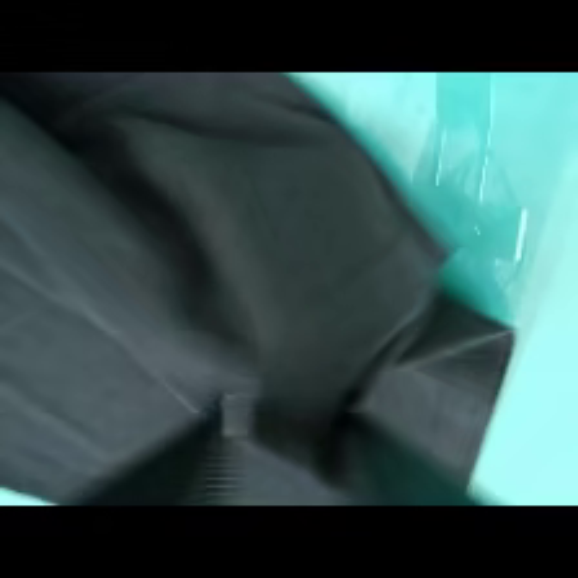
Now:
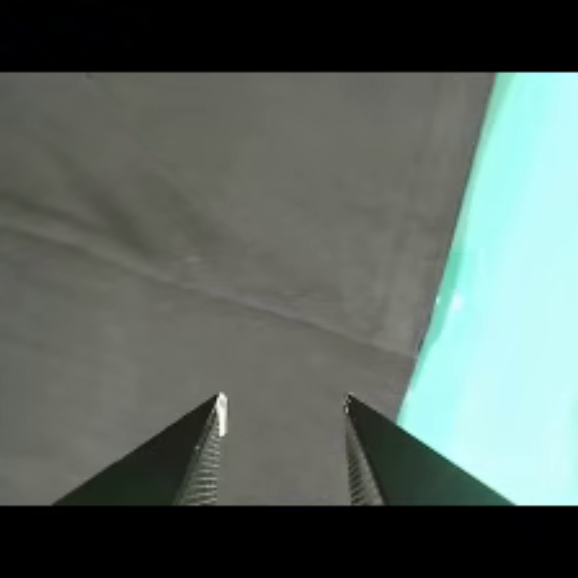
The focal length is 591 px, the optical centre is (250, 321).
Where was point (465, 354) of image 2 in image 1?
[528, 402]
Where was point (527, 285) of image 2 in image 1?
out of view
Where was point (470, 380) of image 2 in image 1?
[534, 428]
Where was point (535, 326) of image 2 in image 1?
out of view
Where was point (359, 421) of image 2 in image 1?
on the gripper
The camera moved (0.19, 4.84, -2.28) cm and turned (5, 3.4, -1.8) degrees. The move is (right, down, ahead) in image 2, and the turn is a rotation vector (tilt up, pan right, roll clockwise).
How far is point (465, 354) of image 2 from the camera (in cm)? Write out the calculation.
In image 1: (528, 402)
Lens distortion: small
Corrected for the turn = (528, 402) rotated by (-5, -3.4, 1.8) degrees = (487, 461)
Shift in y = 461 - 354 = 107 px
Pixels from centre = 461 - 321 = 140 px
Depth = (focal length × move down - pixels from centre × move ahead) / shift = (591 × 4.84 - 140 × (-2.28)) / 107 = (2860.44 - (-319.2)) / 107 = 3179.64 / 107 = 29.7 cm
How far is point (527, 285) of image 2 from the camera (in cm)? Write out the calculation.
In image 1: out of view, so can't triangulate
Depth ≈ 28.4 cm
